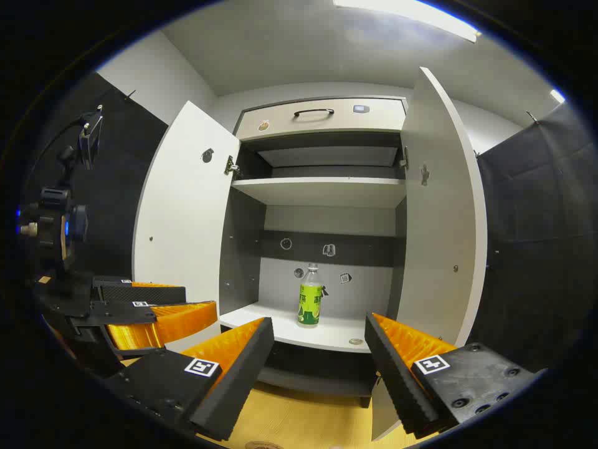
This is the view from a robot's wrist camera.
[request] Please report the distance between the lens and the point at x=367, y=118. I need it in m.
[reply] About 0.449 m from the camera.
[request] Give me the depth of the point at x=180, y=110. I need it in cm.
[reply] I'd estimate 31.1 cm.
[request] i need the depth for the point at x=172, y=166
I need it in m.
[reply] That's 0.333 m.
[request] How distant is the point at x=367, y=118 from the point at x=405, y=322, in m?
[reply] Best guess: 0.562 m.
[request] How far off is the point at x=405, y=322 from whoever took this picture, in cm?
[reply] The point at x=405, y=322 sits about 29.6 cm away.
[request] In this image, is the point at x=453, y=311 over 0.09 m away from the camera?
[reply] yes
